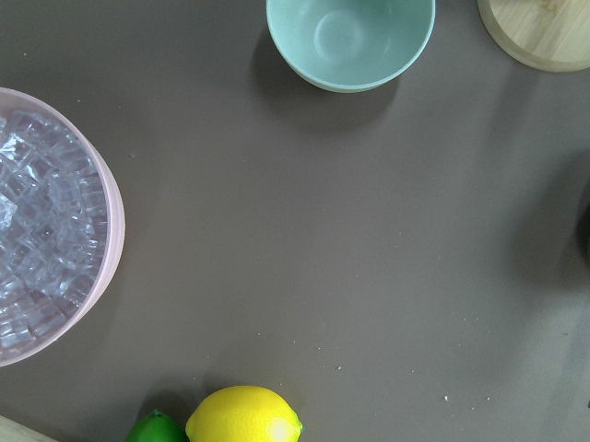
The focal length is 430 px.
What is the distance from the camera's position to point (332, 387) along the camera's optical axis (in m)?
0.383

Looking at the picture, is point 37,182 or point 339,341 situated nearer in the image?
point 37,182

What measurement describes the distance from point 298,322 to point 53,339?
0.635ft

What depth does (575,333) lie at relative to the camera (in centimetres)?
38.1

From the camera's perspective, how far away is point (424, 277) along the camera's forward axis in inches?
15.20

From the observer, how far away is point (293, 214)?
0.392 meters

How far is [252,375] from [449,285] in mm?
196

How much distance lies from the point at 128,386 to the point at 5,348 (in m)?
0.110

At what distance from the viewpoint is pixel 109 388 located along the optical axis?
387mm

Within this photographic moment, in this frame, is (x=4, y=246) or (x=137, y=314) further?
(x=137, y=314)

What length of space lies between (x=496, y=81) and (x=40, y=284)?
0.432m

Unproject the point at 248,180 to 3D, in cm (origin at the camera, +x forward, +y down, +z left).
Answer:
(39.4, -3.7, 4.4)

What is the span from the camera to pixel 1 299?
0.337 m

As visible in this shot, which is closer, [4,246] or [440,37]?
[4,246]

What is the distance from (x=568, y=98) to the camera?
0.392 meters

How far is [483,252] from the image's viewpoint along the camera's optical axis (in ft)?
1.267

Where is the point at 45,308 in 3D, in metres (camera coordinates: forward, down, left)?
(0.336, 0.070, 0.198)

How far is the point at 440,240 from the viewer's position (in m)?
0.387

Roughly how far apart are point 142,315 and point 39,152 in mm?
163

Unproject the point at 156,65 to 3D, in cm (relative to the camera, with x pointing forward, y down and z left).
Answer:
(40.1, -14.5, 13.2)

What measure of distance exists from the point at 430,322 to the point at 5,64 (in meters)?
0.464
